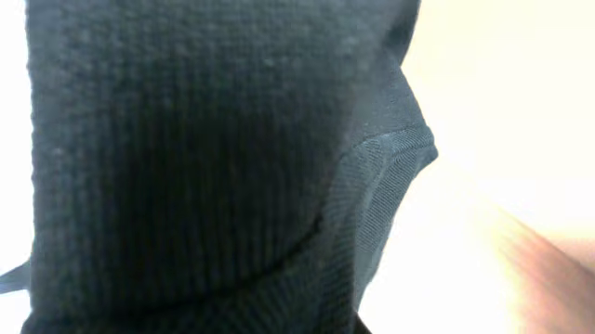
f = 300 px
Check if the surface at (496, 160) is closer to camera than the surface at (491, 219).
yes
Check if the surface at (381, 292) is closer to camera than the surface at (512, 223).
yes
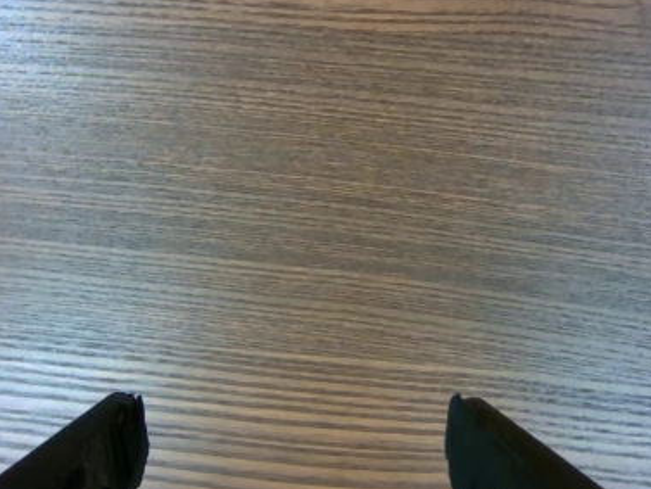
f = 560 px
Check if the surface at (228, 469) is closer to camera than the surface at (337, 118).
no
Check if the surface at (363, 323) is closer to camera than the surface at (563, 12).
no
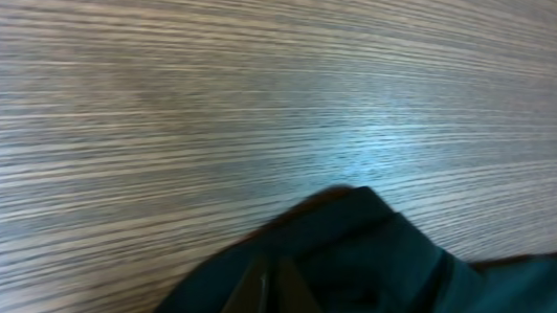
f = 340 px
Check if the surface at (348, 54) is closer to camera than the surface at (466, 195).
yes
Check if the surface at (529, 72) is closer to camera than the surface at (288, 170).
no
